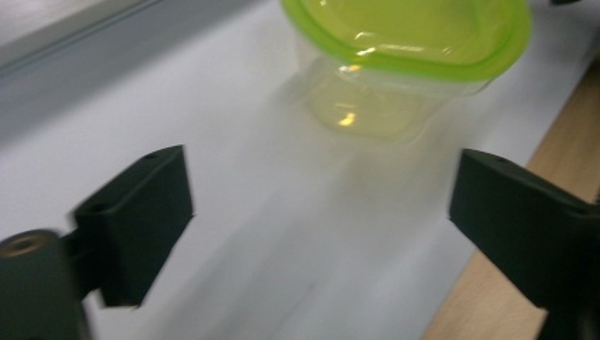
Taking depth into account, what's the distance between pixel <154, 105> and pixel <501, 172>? The segment joining pixel <154, 105> and pixel <501, 172> has a length of 16.1cm.
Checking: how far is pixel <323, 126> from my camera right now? From where the picture was taken, pixel <323, 126> is about 16.9cm away.
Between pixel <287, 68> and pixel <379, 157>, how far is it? Pixel <287, 68> lies at a distance from pixel <379, 157> of about 7.8cm.
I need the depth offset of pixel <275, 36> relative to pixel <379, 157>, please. Compared with pixel <379, 157>, pixel <275, 36> is farther from the lens by 3.7cm.
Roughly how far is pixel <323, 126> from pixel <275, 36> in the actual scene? From pixel <323, 126> to pixel <275, 36> it is 7.6cm.
